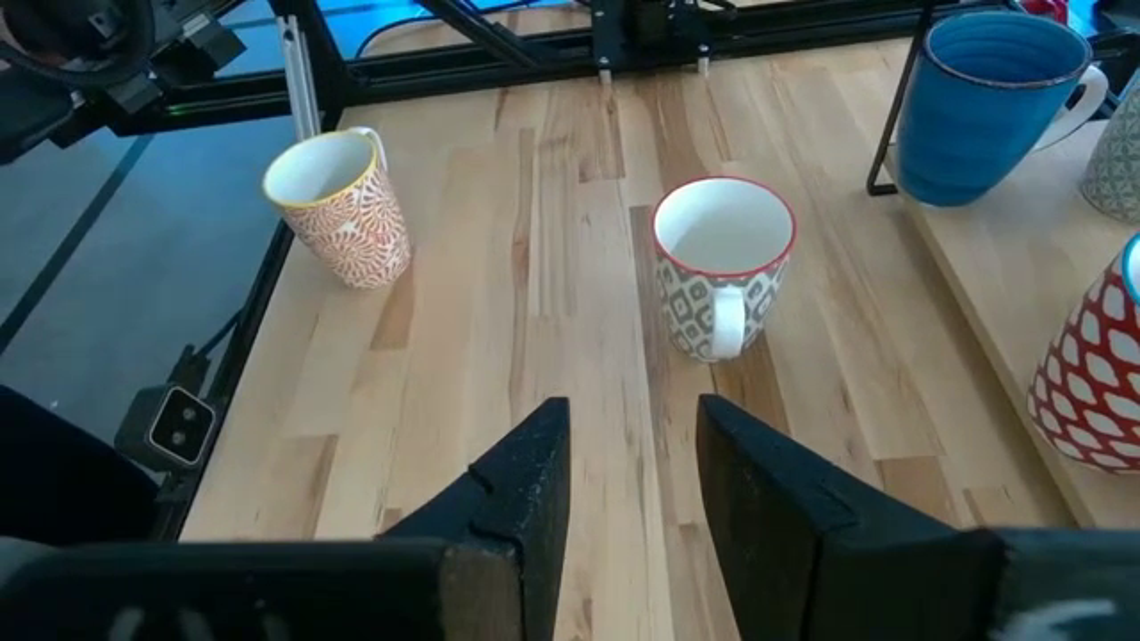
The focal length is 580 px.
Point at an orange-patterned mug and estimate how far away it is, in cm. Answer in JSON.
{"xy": [341, 205], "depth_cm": 41.1}
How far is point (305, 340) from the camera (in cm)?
46.5
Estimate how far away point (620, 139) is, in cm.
57.3
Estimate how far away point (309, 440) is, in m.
0.409
